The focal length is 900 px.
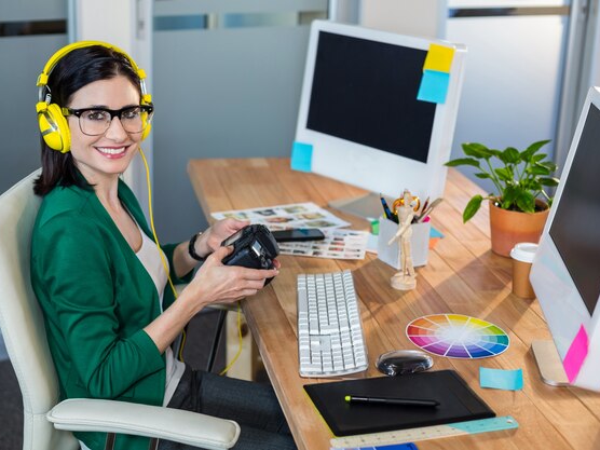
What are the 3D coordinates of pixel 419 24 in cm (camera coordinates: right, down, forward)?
(46, -78, 351)

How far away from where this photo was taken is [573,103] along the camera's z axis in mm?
3921

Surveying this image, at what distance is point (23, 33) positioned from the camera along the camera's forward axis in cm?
295

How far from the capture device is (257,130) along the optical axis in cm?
345

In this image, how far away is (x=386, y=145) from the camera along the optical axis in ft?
7.51

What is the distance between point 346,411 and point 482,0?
103 inches

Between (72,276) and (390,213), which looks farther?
(390,213)

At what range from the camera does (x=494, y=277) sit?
6.62 feet

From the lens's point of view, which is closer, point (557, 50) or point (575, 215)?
point (575, 215)

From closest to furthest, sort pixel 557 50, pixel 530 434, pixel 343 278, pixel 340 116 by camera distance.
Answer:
pixel 530 434
pixel 343 278
pixel 340 116
pixel 557 50

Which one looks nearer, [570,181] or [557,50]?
[570,181]

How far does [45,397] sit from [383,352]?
622 mm

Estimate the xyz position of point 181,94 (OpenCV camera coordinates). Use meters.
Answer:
(-0.43, -0.48, 3.29)

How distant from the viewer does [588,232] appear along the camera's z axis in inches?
57.6

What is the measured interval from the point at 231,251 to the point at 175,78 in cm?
161

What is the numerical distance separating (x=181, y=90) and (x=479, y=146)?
1479 mm

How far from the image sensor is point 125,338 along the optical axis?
1.70m

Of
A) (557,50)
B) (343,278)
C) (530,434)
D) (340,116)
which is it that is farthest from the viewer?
(557,50)

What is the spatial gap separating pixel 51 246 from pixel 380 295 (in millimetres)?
701

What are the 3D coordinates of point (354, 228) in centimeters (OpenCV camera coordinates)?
(14, 1, 232)

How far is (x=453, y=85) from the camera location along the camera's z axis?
2100 millimetres

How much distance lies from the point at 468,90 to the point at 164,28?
1332 millimetres

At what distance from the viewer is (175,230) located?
135 inches
